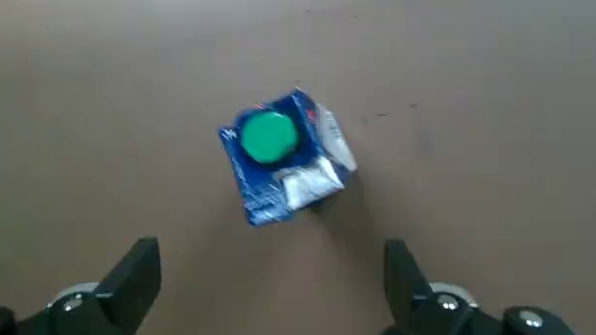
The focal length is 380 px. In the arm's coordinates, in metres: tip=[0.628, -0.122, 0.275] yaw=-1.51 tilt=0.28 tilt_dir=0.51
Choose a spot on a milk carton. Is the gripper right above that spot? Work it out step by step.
Milk carton: at (280, 154)
Going straight down, the gripper lands at: (320, 193)
Error right in the image ≈ -0.012 m
Error up in the image ≈ 0.039 m
Image right, in the arm's axes = (cos(yaw), sin(yaw)) = (cos(-1.51), sin(-1.51)) = (0.061, -0.998)
Image up, in the arm's axes = (-sin(yaw), cos(yaw)) = (0.998, 0.061)
Move = error right × image right + error up × image up = -0.012 × (0.061, -0.998) + 0.039 × (0.998, 0.061) = (0.038, 0.014) m
New position = tip + move = (0.628, -0.122) + (0.038, 0.014) = (0.666, -0.108) m
Length of the move = √(0.038² + 0.014²) = 0.040 m
Lined up (within 0.02 m)? 0.040 ≥ 0.02, so no
